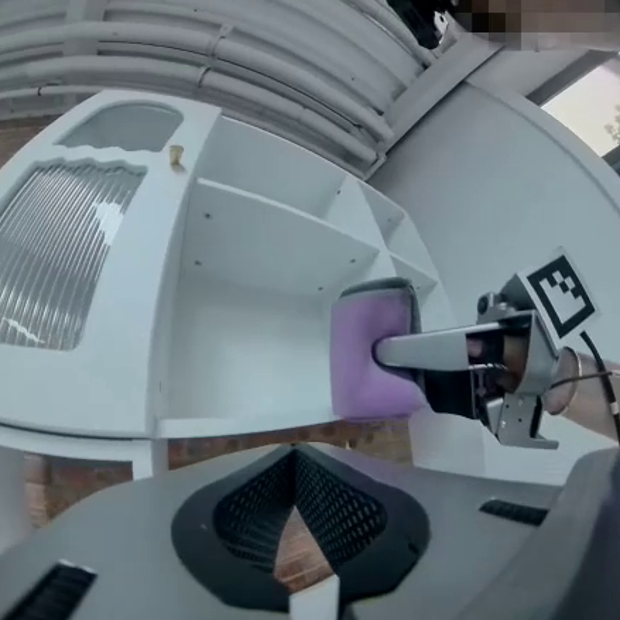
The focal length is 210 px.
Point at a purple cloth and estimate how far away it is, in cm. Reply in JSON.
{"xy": [366, 390], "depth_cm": 18.2}
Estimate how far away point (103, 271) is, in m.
0.15
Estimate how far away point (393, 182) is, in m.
1.10
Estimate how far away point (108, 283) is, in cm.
14.9
